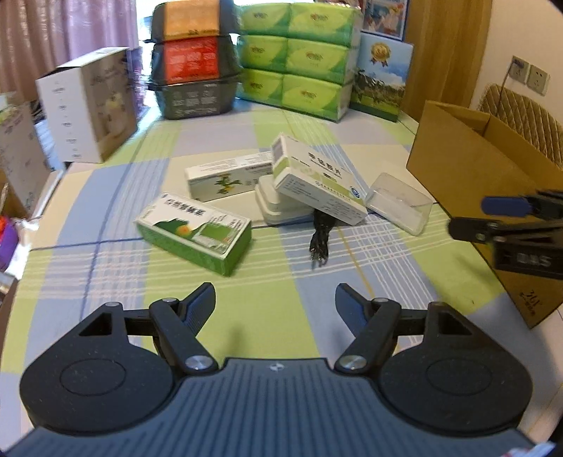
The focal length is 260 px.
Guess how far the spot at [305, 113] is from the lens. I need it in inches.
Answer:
The spot at [305, 113] sits about 21.5in away.
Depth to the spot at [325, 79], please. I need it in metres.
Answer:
0.466m, roughly.
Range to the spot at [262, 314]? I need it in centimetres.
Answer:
I'd estimate 22.3cm.
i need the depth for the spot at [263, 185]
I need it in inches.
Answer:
That's 12.1in.
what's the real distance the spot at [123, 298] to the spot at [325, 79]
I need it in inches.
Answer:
About 19.9in, straight-line.
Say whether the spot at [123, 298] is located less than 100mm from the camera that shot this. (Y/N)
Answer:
N
